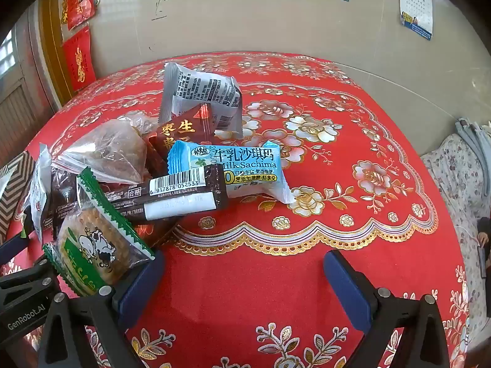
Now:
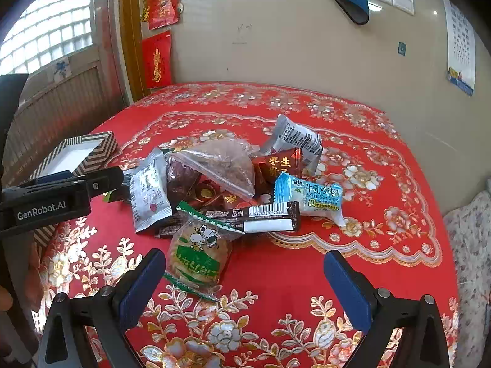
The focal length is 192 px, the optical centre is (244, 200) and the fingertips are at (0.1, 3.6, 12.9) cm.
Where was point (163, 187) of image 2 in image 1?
[45, 205]
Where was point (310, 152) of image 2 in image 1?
[224, 104]
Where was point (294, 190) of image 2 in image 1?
[195, 163]
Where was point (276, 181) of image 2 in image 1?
[169, 157]
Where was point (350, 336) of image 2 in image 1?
out of view
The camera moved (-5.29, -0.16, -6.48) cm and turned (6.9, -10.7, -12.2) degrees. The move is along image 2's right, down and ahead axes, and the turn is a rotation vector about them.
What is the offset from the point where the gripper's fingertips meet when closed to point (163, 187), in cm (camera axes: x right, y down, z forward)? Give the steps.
Match in image 1: (45, 205)
Lens distortion: too large to triangulate
Depth: about 17.7 cm
Right of the camera: about -8.0 cm
Down from the camera: about -1.3 cm
Offset = (right, down, depth) - fingertips = (-8.0, -1.3, 17.7) - (0.1, 3.6, 12.9) = (-8.1, -4.9, 4.8) cm
Is that point where the fingertips would close? no
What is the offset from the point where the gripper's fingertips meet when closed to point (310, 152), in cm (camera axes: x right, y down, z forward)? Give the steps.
Match in image 1: (224, 104)
Lens distortion: too large to triangulate
Depth: about 21.3 cm
Right of the camera: about 7.9 cm
Down from the camera: about -5.7 cm
Offset = (right, down, depth) - fingertips = (7.9, -5.7, 21.3) - (0.1, 3.6, 12.9) = (7.8, -9.3, 8.4) cm
Is that point where the fingertips would close? no
